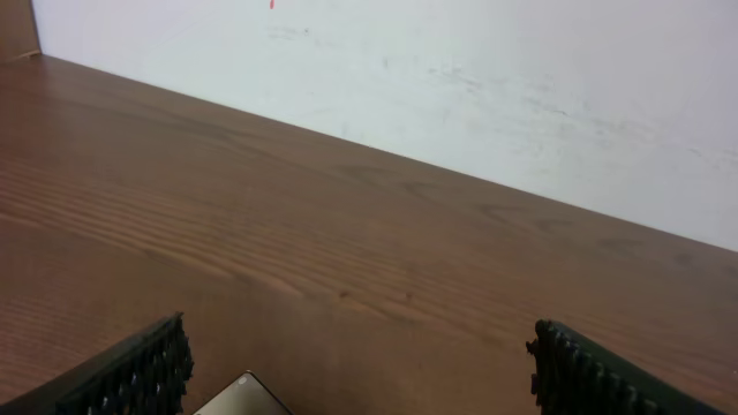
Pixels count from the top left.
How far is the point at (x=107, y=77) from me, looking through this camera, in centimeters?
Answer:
56 centimeters
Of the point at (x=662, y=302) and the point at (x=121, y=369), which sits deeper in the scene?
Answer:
the point at (x=662, y=302)
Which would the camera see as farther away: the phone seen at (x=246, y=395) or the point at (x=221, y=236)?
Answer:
the point at (x=221, y=236)
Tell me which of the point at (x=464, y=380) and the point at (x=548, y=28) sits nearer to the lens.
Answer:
the point at (x=464, y=380)
